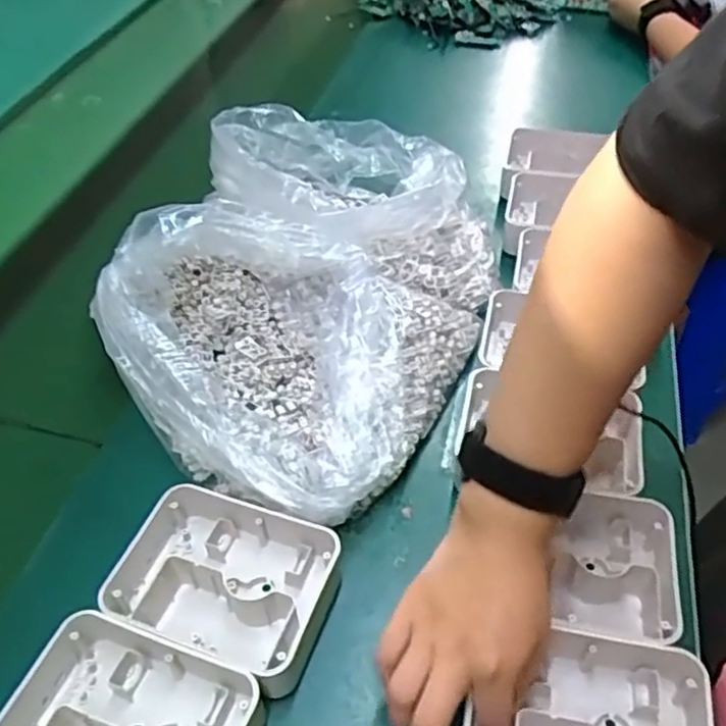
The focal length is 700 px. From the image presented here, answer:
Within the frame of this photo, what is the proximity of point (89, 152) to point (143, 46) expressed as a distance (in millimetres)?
177

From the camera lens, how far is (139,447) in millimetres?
549

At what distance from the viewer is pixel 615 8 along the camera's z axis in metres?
1.032

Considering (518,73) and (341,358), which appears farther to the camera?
(518,73)

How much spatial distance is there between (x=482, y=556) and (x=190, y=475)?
0.780 feet

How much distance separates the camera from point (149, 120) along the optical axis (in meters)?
0.839

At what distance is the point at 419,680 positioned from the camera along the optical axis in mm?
354

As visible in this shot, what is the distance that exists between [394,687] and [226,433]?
20.0 centimetres

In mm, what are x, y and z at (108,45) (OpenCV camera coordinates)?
(-350, -437, 962)

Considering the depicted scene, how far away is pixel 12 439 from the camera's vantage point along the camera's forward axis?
0.566 meters

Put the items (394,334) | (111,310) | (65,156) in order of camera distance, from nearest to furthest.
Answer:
1. (111,310)
2. (394,334)
3. (65,156)

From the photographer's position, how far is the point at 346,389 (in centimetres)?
50.7

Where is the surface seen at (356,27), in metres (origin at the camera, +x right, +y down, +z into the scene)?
(-0.010, -0.526, 1.094)

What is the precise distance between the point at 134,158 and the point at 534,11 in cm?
67.1

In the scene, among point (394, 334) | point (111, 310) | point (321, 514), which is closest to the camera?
point (321, 514)

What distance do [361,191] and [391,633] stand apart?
483mm

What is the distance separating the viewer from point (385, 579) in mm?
473

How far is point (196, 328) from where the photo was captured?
59.7 cm

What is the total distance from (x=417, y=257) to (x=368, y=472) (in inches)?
9.47

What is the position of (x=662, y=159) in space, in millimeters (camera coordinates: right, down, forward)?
(122, -83, 285)

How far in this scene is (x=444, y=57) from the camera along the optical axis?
1.004 m

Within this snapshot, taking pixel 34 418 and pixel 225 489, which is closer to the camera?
pixel 225 489

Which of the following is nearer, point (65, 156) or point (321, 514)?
point (321, 514)
